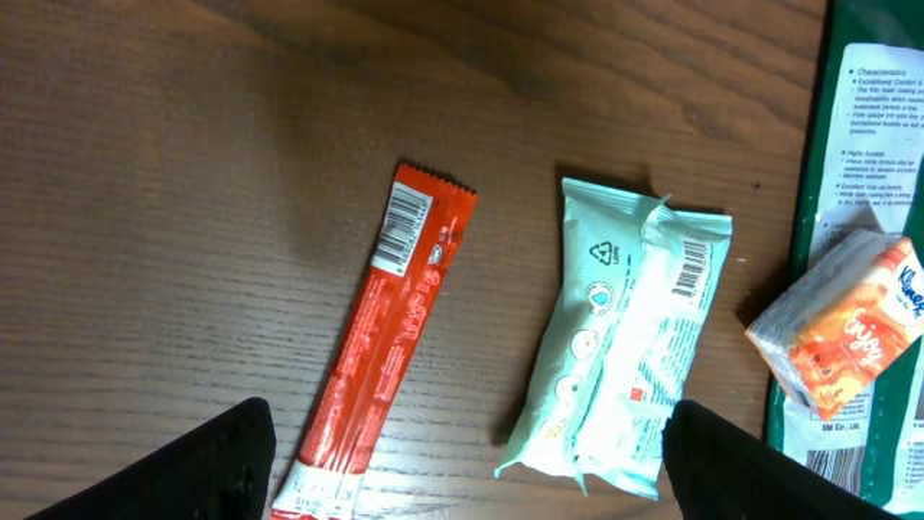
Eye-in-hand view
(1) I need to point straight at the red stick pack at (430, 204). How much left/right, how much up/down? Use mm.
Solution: left 13; up 12
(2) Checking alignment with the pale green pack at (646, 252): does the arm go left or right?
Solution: right
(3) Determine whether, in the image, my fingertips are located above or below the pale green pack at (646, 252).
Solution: below
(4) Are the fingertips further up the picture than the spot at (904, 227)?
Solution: no
